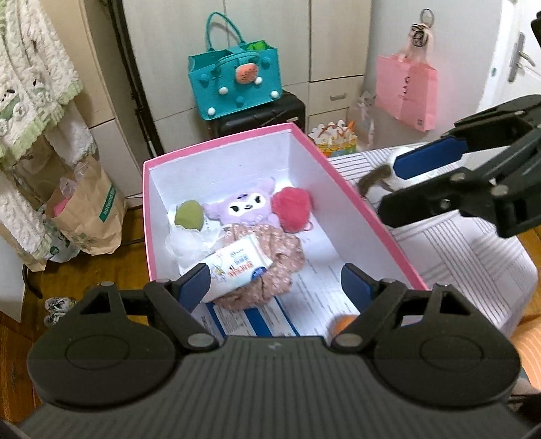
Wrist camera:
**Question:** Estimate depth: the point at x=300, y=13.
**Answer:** approximately 77.9 cm

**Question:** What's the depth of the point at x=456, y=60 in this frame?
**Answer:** approximately 60.0 cm

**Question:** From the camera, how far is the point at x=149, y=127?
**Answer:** approximately 97.2 cm

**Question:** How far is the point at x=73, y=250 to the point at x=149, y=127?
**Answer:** approximately 65.0 cm

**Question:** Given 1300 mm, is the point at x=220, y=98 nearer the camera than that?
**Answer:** yes

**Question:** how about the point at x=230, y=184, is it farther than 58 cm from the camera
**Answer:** no

